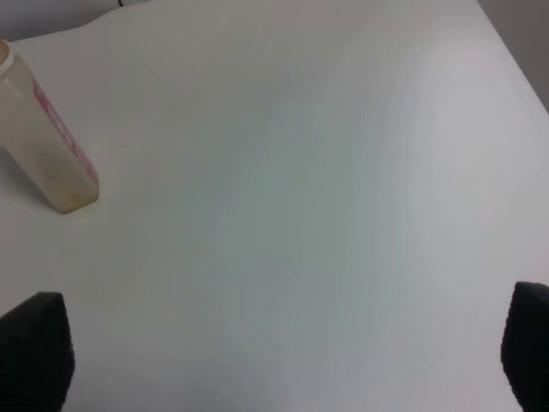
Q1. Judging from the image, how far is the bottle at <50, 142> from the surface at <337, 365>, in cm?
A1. 25.2 cm

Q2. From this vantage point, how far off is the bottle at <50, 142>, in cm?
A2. 37.7 cm

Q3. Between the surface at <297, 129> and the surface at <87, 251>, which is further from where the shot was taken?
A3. the surface at <297, 129>

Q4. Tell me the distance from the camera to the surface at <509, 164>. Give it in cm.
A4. 42.1 cm

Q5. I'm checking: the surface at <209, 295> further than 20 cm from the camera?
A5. yes

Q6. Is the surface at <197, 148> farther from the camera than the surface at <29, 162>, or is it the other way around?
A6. the surface at <197, 148>

